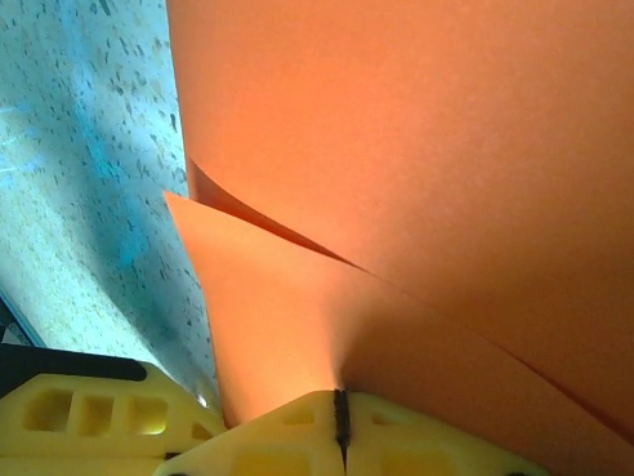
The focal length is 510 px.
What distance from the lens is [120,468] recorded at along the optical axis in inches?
4.84

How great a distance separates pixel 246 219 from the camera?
9.5 cm

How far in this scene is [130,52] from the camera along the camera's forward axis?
0.345 ft

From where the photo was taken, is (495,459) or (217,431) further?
(217,431)

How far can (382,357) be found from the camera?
8.0 cm

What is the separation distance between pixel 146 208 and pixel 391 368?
81 mm

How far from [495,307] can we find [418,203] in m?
0.02

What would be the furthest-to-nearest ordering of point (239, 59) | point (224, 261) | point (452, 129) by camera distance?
point (224, 261) > point (239, 59) > point (452, 129)

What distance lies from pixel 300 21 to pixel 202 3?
0.02 meters

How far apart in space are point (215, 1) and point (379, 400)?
69 mm

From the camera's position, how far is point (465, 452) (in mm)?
68

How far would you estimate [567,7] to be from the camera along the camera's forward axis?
0.04 meters

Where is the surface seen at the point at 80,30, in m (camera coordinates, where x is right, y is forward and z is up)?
(-0.055, 0.119, 0.049)

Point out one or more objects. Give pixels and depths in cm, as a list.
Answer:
- paper [468,110]: 5.3 cm

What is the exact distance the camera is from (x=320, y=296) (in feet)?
0.28

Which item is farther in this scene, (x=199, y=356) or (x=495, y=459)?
(x=199, y=356)

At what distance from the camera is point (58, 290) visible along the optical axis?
0.26 m

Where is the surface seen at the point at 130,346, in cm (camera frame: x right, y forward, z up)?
(-7.1, 19.8, -4.2)
